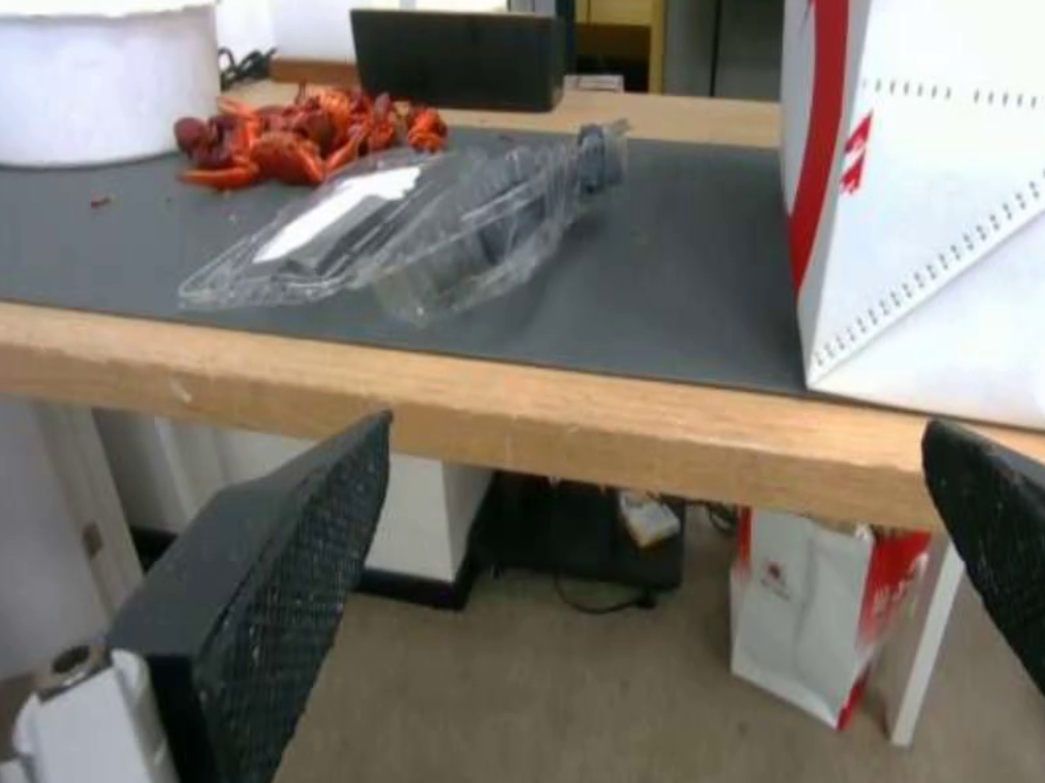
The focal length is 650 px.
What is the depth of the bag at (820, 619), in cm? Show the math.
Actual size ≈ 26.1 cm
Opposite edges: (731, 603), (888, 631)
Apparent size = √((888 - 731)² + (631 - 603)²) = 159 px
Depth = focal length · actual size / apparent size = 650 · 26.1 / 159 = 106.7 cm
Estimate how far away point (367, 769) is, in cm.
105.9
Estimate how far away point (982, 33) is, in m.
0.223
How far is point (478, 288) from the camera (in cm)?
34.4
